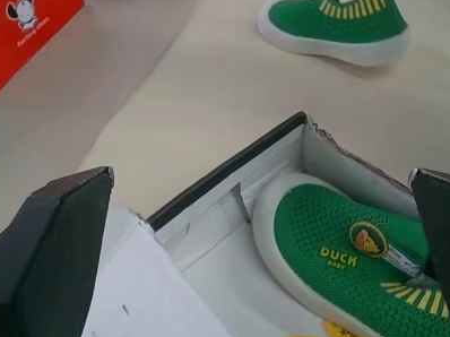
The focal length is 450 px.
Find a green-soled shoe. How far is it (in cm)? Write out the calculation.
Location: (363, 29)
Edges: (281, 49), (397, 7)
Size in pixels = √((397 − 281)² + (49 − 7)²) = 123 px
True size ≈ 11.0 cm
Depth = focal length × true size / size in pixels = 450 × 11.0 / 123 = 40.2 cm
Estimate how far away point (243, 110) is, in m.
0.380
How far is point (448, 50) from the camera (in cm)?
39.8
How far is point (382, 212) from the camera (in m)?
0.247
